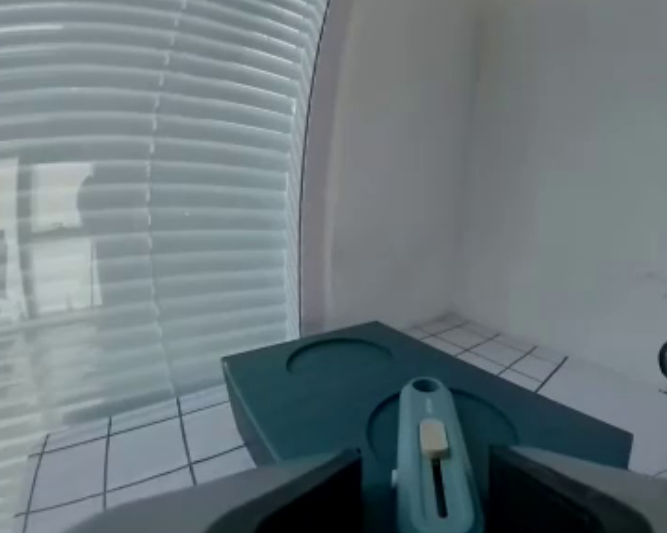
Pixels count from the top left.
the point at (x=320, y=173) → the point at (x=521, y=186) length (cm)	30
depth reading for the point at (x=584, y=192) (cm)	28
sensor-to-point at (x=184, y=344) distance (cm)	29
depth reading for the point at (x=249, y=446) (cm)	17
real distance the point at (x=584, y=192) to the point at (x=249, y=446) (cm)	47
